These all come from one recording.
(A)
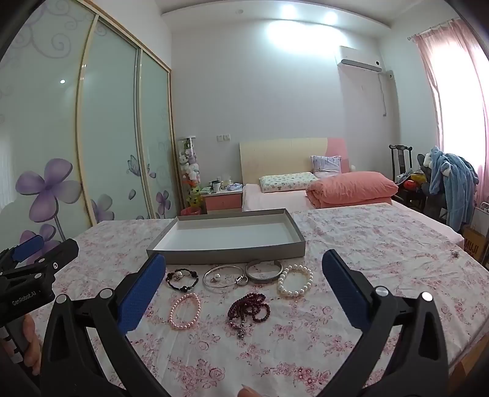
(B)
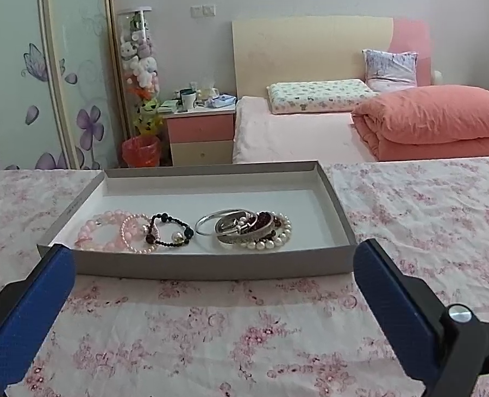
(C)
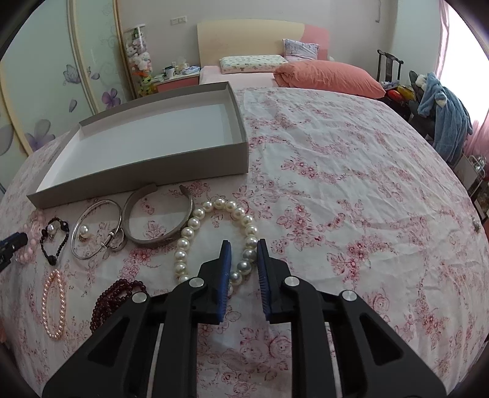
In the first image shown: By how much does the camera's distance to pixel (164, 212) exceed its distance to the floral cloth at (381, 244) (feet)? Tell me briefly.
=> About 5.5 feet.
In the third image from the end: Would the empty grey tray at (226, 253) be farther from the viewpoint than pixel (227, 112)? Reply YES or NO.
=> NO
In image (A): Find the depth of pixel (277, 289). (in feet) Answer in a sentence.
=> Pixel (277, 289) sits about 0.9 feet away.
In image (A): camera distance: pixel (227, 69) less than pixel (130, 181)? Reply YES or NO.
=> NO
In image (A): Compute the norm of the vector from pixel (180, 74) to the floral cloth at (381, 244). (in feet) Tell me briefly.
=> Somewhere around 9.5 feet.
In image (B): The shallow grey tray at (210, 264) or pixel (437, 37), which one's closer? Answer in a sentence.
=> That's the shallow grey tray at (210, 264).
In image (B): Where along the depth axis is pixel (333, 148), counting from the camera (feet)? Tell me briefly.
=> Roughly 4.7 feet.
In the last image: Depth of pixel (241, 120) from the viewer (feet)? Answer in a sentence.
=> The depth is 0.6 feet.
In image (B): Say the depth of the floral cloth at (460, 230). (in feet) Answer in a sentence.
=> I'd say 1.1 feet.
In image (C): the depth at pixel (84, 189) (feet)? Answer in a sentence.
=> It's about 0.5 feet away.
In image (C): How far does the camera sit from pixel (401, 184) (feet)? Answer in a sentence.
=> It's roughly 0.5 feet from the lens.
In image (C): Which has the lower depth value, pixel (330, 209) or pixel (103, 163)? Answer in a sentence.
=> Pixel (330, 209) sits closer.
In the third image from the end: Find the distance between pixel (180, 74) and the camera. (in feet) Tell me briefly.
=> Approximately 7.1 feet.
